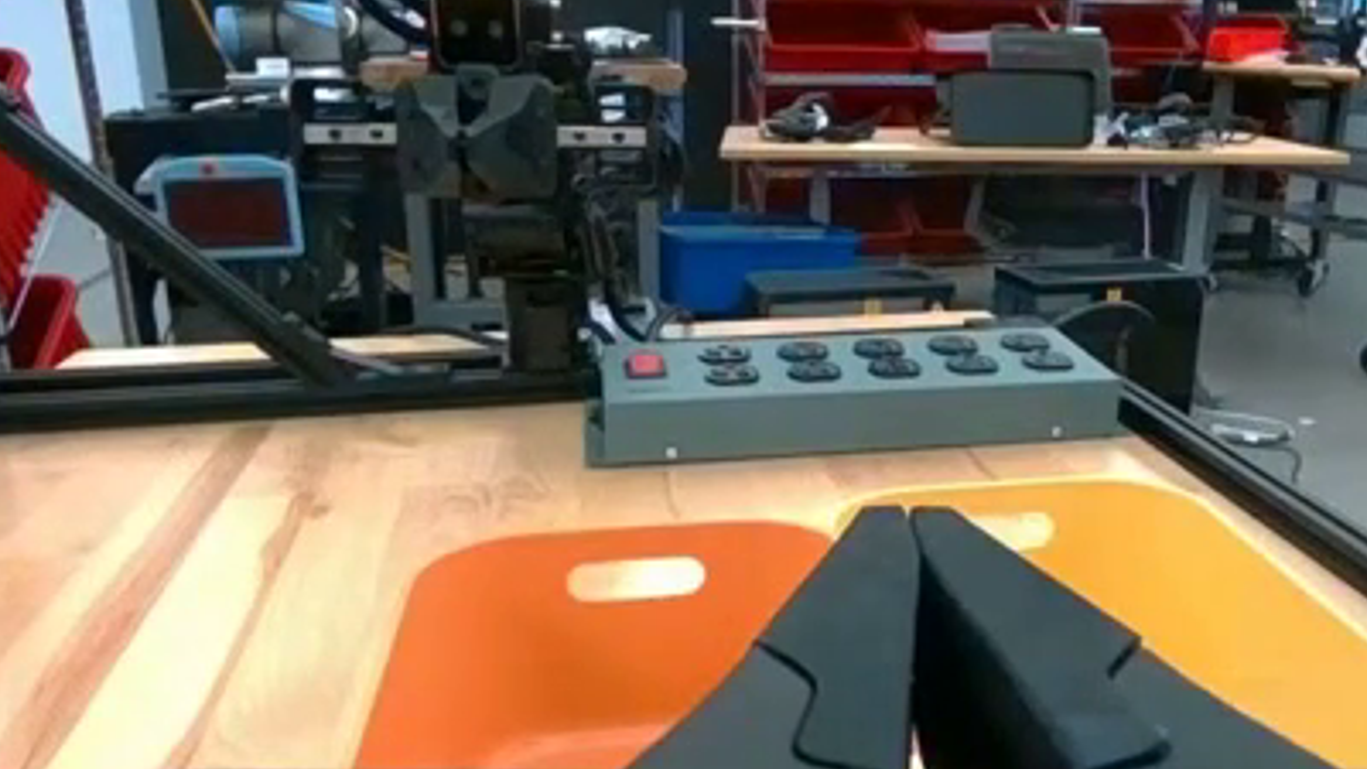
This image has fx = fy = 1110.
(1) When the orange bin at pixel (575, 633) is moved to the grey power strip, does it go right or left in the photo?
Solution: right
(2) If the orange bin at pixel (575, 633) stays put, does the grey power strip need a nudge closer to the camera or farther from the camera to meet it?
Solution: closer
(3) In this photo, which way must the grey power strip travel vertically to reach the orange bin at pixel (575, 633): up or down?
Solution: down
